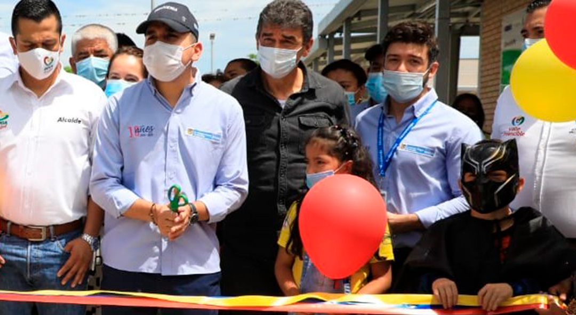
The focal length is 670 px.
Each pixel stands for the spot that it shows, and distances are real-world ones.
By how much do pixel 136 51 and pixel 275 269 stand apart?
2.00m

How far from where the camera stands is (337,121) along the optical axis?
13.1ft

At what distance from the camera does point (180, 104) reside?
344cm

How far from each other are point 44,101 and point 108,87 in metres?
0.93

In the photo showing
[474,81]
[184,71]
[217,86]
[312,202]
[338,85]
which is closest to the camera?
[312,202]

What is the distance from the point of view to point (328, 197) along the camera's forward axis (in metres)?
2.89

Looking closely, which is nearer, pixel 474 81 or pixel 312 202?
pixel 312 202

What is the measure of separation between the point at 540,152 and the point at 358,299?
126 centimetres

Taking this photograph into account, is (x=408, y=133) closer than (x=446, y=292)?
No

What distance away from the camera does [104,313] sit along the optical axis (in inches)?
136

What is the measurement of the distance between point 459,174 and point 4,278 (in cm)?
244

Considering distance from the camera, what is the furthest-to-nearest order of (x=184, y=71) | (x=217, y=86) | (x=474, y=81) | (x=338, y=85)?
(x=474, y=81)
(x=217, y=86)
(x=338, y=85)
(x=184, y=71)

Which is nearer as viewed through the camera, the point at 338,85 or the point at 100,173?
the point at 100,173

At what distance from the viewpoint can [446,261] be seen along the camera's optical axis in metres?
3.14

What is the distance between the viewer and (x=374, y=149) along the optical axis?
3750mm

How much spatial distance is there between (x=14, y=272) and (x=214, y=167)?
3.80ft

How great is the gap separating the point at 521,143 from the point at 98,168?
220 cm

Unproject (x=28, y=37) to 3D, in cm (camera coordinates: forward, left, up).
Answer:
(349, 136, 63)

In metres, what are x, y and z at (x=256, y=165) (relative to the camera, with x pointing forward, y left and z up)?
(3.88, 0.18, -0.05)

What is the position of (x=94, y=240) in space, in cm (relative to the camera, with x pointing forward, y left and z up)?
(359, 104, -45)

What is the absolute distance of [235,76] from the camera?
611cm

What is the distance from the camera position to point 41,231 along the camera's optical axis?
3447 mm

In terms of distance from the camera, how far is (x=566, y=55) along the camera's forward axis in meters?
2.94
